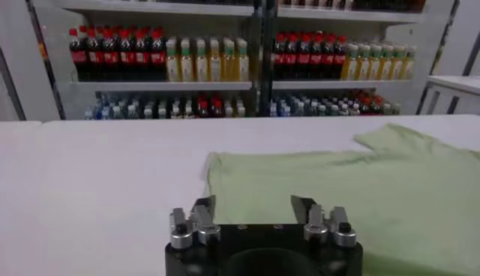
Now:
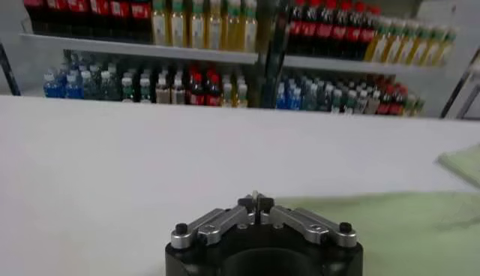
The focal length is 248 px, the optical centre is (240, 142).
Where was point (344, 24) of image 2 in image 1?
[319, 52]
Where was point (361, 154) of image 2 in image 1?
[306, 137]
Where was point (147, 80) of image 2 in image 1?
[163, 109]
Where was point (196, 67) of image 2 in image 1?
[202, 96]
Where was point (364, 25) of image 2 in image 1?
[336, 51]
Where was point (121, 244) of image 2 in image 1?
[175, 175]
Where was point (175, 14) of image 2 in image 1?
[184, 57]
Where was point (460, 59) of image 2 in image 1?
[422, 71]
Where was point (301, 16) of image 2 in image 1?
[283, 49]
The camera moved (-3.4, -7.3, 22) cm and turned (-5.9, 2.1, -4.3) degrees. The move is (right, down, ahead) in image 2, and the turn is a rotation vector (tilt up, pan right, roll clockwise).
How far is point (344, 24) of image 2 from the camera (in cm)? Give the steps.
Same point in image 1: (319, 52)
Lens distortion: small
Without the rotation = (319, 52) rotated by (5.9, -2.1, 4.3) degrees = (320, 29)
Disparity in x = 320 - 344 = -24 px
Pixels from centre = 320 - 240 = 80 px
Depth = (focal length * move right - pixels from centre * move ahead) / disparity = (248 * (-3.4) - 80 * 22) / (-24) = (-843.2 - 1760) / (-24) = -2603.2 / (-24) = 108.5 cm
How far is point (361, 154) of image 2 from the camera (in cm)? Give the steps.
Same point in image 1: (306, 137)
Lens distortion: small
Without the rotation = (306, 137) rotated by (5.9, -2.1, 4.3) degrees = (298, 116)
Disparity in x = 298 - 361 = -63 px
Pixels from centre = 298 - 240 = 58 px
Depth = (focal length * move right - pixels from centre * move ahead) / disparity = (248 * (-3.4) - 58 * 22) / (-63) = (-843.2 - 1276) / (-63) = -2119.2 / (-63) = 33.6 cm
